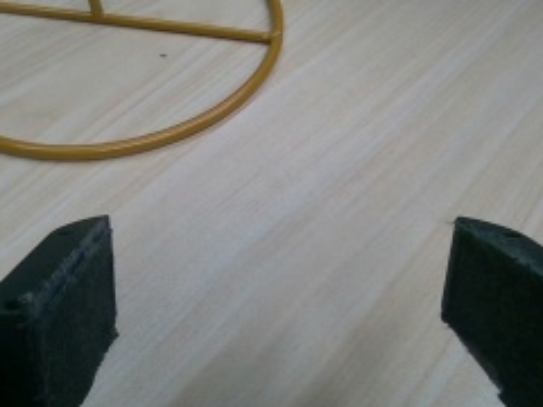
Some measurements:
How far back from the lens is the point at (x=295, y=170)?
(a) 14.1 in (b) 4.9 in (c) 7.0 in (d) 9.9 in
c
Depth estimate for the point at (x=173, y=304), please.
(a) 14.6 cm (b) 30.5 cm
a
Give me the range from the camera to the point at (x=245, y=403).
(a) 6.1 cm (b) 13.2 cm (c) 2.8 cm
b
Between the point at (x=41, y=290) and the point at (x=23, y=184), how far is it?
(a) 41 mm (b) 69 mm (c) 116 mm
c
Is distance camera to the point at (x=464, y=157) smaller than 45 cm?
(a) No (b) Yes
b
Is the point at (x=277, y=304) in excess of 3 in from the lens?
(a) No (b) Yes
b
